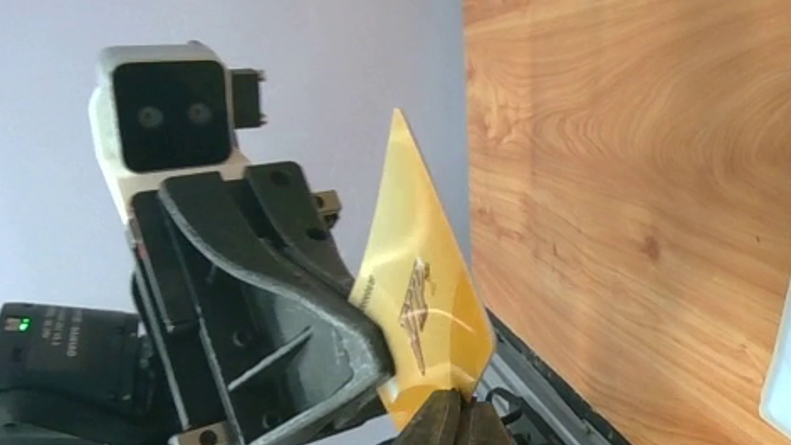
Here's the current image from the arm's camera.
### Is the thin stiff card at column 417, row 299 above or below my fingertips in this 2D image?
above

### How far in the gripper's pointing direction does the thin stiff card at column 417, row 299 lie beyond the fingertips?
approx. 2.1 centimeters

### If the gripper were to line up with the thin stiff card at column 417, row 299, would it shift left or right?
left

